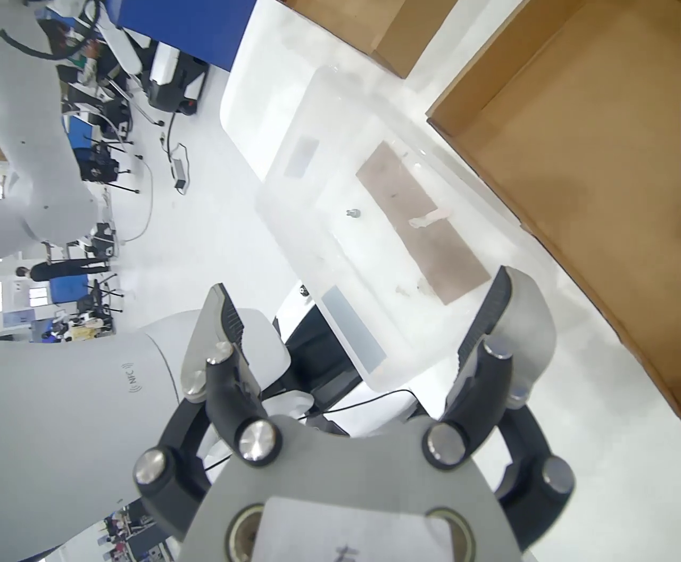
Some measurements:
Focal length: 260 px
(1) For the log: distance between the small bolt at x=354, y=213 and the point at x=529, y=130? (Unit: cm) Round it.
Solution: 21
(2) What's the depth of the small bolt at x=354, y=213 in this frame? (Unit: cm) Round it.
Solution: 35
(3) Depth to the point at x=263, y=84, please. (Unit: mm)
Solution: 455
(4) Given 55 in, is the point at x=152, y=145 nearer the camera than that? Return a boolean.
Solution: false
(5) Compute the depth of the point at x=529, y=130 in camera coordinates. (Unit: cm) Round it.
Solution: 23
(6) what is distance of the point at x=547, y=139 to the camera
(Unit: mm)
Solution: 225
